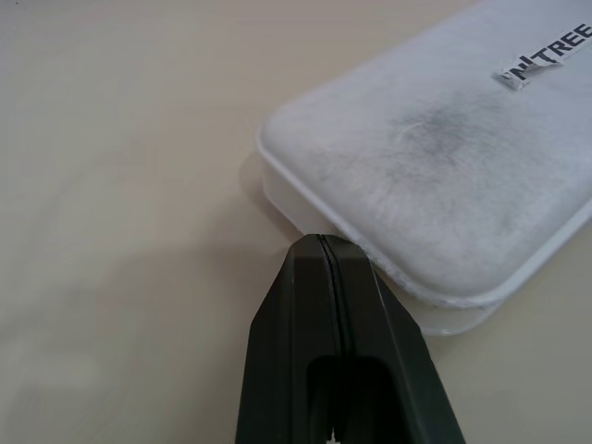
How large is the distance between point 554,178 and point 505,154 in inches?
0.53

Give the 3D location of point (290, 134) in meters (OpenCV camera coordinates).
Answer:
(-0.002, -0.025, 0.103)

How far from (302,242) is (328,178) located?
22 mm

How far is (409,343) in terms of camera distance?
0.06m

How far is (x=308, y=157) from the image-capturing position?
0.321 ft

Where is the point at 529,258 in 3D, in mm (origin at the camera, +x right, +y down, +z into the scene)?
(55, 8, 85)

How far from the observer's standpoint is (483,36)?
0.431ft

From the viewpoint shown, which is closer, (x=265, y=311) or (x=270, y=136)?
(x=265, y=311)

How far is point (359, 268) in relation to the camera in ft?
0.23

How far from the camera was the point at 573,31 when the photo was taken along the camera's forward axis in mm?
133

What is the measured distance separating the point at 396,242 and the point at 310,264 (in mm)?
23

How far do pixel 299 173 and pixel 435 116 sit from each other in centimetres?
4.3

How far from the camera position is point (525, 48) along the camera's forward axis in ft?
0.41

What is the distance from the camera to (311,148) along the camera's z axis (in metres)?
0.10

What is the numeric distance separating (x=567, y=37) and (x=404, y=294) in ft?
0.40

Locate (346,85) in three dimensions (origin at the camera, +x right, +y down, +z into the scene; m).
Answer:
(0.016, -0.044, 0.117)

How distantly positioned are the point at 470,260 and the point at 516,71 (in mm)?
77

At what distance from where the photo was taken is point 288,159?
0.10 meters

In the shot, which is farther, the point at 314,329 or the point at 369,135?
the point at 369,135

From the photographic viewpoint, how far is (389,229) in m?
0.09

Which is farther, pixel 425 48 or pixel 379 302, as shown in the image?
pixel 425 48
